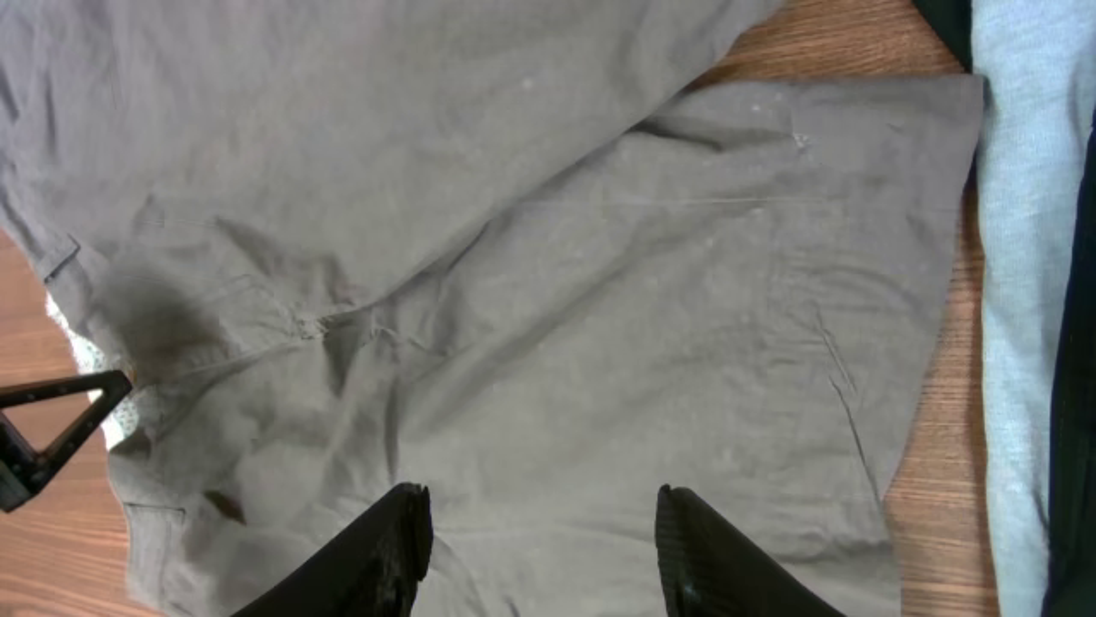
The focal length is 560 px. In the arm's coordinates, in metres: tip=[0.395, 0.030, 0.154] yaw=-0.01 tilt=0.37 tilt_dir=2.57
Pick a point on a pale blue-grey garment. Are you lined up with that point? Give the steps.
Pale blue-grey garment: at (1033, 36)
Spot straight below the gripper: (660, 305)
Error right in the picture ~ 0.112 m
Error up in the picture ~ 0.099 m
Picture right, in the arm's axes = (cos(yaw), sin(yaw)) = (cos(-0.01), sin(-0.01)) = (1.000, -0.010)
Picture up, in the arm's axes = (-sin(yaw), cos(yaw)) = (0.010, 1.000)
Move = error right * picture right + error up * picture up = 0.112 * (1.000, -0.010) + 0.099 * (0.010, 1.000) = (0.113, 0.098) m
New position = tip + move = (0.395, 0.030) + (0.113, 0.098) = (0.508, 0.128) m
Length of the move = sqrt(0.113**2 + 0.098**2) = 0.150 m
Lined up (within 0.02 m)? 0.150 >= 0.02, so no
